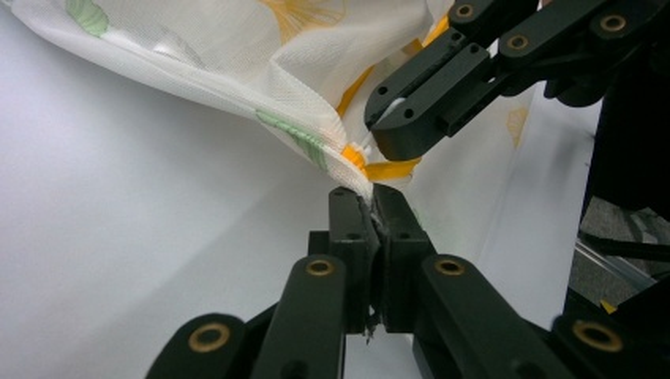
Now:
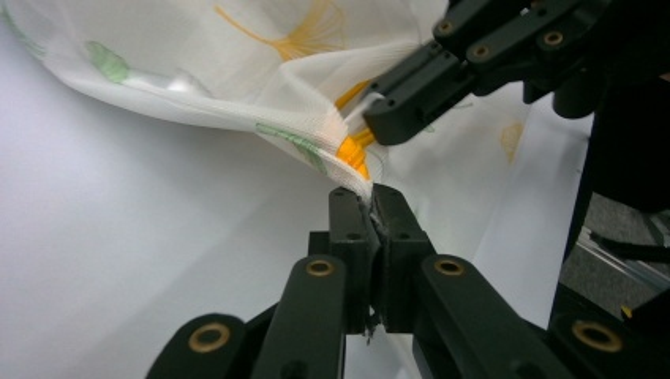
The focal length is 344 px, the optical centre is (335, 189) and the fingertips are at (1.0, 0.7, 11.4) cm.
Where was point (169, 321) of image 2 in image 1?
[166, 313]
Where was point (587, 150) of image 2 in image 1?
[593, 150]
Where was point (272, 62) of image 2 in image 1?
[268, 29]
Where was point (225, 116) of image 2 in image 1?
[222, 95]
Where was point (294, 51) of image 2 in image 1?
[290, 13]
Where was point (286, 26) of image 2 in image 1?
out of view
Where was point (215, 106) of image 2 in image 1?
[211, 82]
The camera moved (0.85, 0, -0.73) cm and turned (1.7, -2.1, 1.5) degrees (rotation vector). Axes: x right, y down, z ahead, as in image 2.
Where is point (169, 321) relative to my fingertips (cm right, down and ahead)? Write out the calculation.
Match in image 1: (166, 313)
Lens distortion: small
Corrected for the turn = (166, 313) rotated by (-1.7, 2.1, -1.5) degrees = (183, 327)
Parallax in x = 183 − 169 = 14 px
Pixels from centre = 183 − 335 = -152 px
Depth = (focal length × move right − pixels from centre × move ahead) ÷ parallax = (344 × 0.85 − (-152) × (-0.73)) ÷ 14 = (292.4 − 110.96) ÷ 14 = 181.44 ÷ 14 = 13.0 cm
Right of the camera = (x − centre x) × depth ÷ focal length = (169 − 335) × 13.0 ÷ 344 = -6.3 cm
Down from the camera = (y − centre y) × depth ÷ focal length = (321 − 189) × 13.0 ÷ 344 = 5.0 cm
From the fingertips = (right, down, depth) − fingertips = (-6.3, 5.0, 13.0) − (1.0, 0.7, 11.4) = (-7.3, 4.3, 1.6) cm
If I closed now, would that point be between the fingertips? no
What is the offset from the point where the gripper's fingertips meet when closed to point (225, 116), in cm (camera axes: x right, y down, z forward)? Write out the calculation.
Match in image 1: (222, 95)
Lens distortion: small
Corrected for the turn = (222, 95) rotated by (-1.7, 2.1, -1.5) degrees = (234, 110)
Parallax in x = 234 − 225 = 9 px, too small to triangulate
Depth ≈ 12.2 cm
Right of the camera = (x − centre x) × depth ÷ focal length = (225 − 335) × 12.2 ÷ 344 = -3.9 cm
Down from the camera = (y − centre y) × depth ÷ focal length = (116 − 189) × 12.2 ÷ 344 = -2.6 cm
From the fingertips = (right, down, depth) − fingertips = (-3.9, -2.6, 12.2) − (1.0, 0.7, 11.4) = (-4.9, -3.3, 0.8) cm
If I closed now, would that point be between the fingertips? no
